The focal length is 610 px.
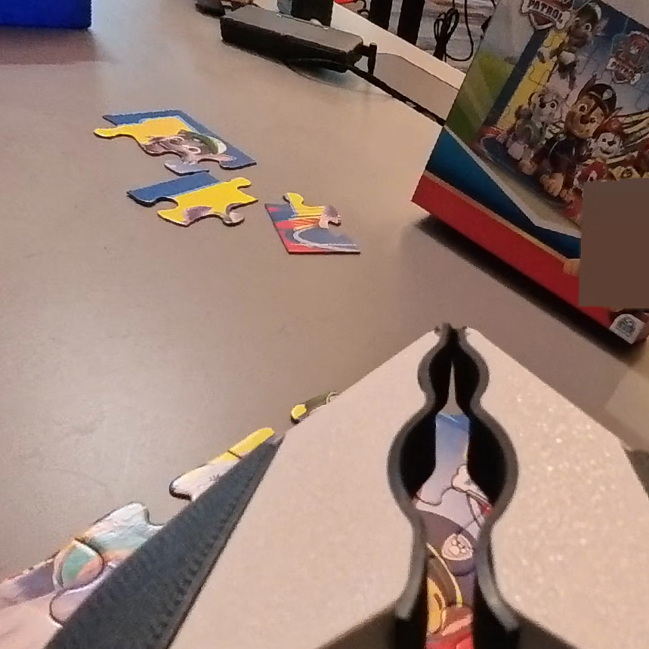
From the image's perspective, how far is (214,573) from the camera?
0.249ft

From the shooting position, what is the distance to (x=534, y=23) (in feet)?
1.176

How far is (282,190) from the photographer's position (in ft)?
1.426

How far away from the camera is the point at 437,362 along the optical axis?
0.120 m

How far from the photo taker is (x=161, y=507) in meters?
0.225

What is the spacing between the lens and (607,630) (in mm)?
59

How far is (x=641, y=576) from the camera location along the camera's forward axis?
0.211 feet

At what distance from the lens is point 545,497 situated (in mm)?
78

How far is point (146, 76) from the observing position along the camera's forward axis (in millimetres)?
552
